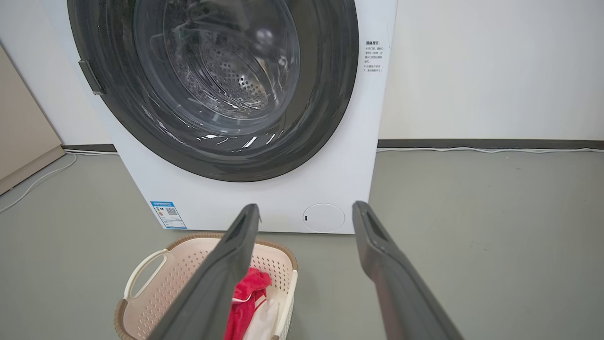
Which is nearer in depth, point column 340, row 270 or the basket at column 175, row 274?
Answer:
Of point column 340, row 270 and the basket at column 175, row 274, the camera is closer to the basket at column 175, row 274.
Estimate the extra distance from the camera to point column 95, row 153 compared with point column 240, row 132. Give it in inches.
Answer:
The depth gap between point column 240, row 132 and the farther point column 95, row 153 is 28.6 inches.
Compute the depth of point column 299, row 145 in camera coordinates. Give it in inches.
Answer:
Point column 299, row 145 lies at roughly 17.9 inches from the camera.
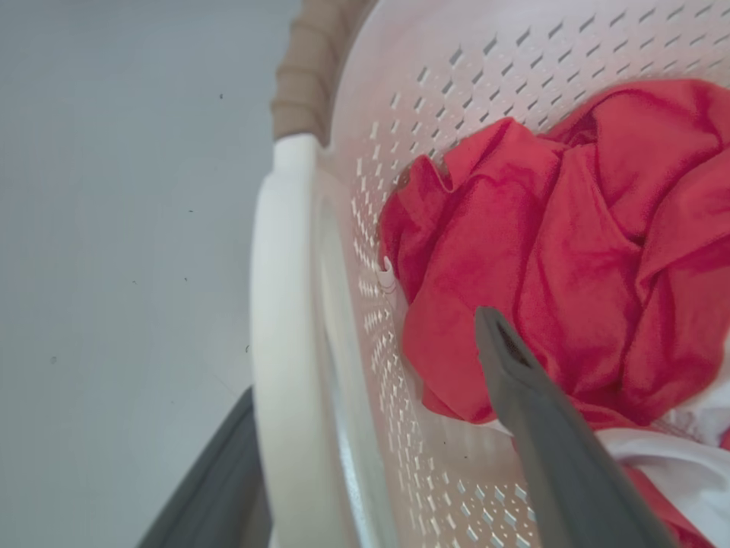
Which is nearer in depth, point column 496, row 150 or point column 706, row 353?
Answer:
Of point column 496, row 150 and point column 706, row 353, the camera is closer to point column 706, row 353.
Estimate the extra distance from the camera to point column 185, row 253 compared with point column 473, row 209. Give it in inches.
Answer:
The depth gap between point column 473, row 209 and the farther point column 185, row 253 is 1.9 inches.
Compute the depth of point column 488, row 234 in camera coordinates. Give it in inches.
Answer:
Point column 488, row 234 lies at roughly 6.4 inches from the camera.
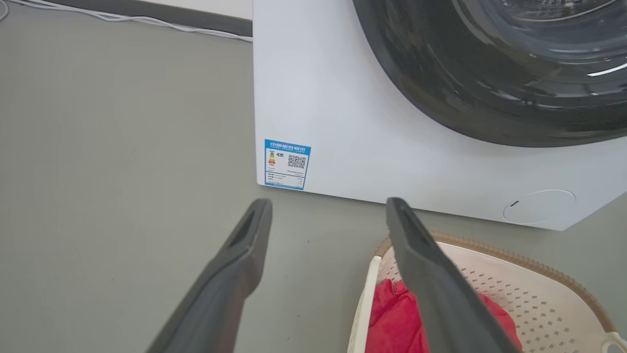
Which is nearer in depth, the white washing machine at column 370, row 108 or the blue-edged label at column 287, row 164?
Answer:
Of the white washing machine at column 370, row 108 and the blue-edged label at column 287, row 164, the camera is closer to the white washing machine.
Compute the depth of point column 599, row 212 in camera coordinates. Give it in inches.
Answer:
Point column 599, row 212 lies at roughly 22.5 inches from the camera.
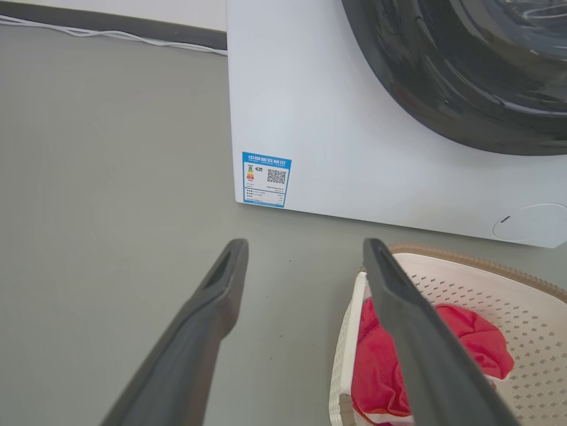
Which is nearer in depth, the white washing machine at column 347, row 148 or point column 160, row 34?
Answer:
Of the white washing machine at column 347, row 148 and point column 160, row 34, the camera is closer to the white washing machine at column 347, row 148.
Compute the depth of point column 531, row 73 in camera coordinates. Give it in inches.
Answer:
Point column 531, row 73 lies at roughly 9.1 inches from the camera.
